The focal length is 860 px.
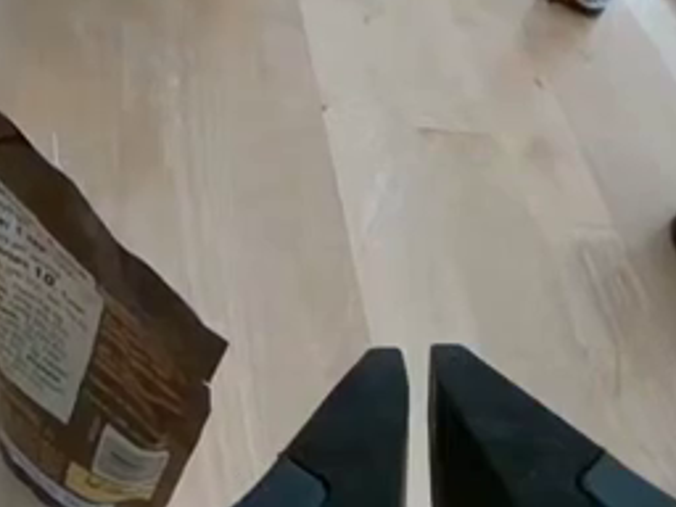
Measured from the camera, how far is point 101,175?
0.339m

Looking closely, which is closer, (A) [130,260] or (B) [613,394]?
(A) [130,260]

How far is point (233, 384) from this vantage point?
29.9cm

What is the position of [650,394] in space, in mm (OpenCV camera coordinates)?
(129, 58, 355)

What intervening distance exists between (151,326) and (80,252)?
0.022 m

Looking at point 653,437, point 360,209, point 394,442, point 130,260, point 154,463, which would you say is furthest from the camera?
point 360,209

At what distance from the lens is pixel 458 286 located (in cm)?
36.1

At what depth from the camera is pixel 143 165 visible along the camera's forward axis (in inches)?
13.74

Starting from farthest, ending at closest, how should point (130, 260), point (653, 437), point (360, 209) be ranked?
1. point (360, 209)
2. point (653, 437)
3. point (130, 260)

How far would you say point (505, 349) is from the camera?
1.136ft

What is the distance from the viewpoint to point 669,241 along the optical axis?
1.383ft

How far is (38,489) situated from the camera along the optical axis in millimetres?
251

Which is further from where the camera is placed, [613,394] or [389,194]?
[389,194]

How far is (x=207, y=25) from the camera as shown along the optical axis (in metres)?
0.418

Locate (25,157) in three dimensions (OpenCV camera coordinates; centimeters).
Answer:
(-6.7, -2.1, 18.1)

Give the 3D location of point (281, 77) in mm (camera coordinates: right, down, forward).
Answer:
(-28, -85, 411)

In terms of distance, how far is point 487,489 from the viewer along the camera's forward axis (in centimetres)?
7.5

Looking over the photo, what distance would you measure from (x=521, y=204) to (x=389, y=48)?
4.53 inches

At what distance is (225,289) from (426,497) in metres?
0.233

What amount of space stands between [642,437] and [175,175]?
21.4 cm

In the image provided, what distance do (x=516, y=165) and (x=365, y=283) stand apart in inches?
4.83

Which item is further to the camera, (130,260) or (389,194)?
(389,194)
